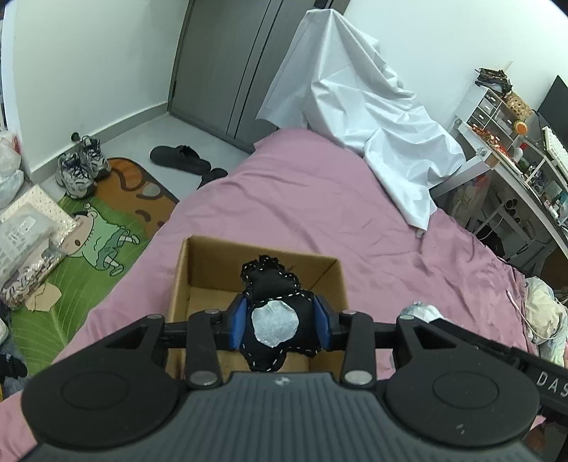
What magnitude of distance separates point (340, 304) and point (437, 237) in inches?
16.93

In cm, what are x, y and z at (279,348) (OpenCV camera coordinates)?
(-0.1, 5.6, 12.5)

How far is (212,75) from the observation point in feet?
3.801

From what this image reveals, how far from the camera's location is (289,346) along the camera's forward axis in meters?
0.127

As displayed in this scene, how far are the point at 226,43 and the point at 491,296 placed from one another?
1.455 m

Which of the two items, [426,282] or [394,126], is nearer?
[426,282]

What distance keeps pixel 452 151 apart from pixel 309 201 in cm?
55.4

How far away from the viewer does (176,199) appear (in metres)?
0.980

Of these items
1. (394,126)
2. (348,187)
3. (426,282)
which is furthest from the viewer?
(394,126)

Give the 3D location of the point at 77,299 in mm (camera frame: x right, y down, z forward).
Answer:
(-604, 185, 599)

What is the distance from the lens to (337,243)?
41.2 cm

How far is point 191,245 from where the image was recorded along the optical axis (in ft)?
0.778

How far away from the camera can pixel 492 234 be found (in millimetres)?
998

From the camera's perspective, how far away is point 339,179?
549 millimetres

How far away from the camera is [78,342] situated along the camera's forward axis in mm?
207

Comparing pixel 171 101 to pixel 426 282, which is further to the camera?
pixel 171 101

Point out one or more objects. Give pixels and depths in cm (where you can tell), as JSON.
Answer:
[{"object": "black stitched plush", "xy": [273, 295], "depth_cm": 14.0}, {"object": "cardboard box", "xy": [181, 284]}]

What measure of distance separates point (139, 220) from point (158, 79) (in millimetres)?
876
